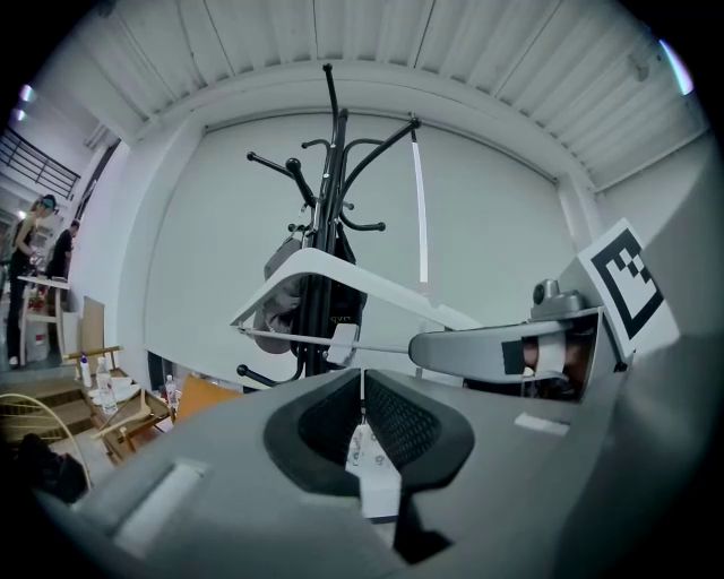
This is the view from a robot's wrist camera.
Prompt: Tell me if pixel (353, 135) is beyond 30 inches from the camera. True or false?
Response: True.

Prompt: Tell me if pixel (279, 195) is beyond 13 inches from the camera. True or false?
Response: True.

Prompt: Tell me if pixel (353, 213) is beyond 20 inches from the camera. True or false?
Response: True.

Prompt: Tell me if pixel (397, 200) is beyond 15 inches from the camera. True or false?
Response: True.

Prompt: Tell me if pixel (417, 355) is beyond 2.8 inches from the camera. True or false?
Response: True.

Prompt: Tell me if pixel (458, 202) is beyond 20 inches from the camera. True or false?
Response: True.

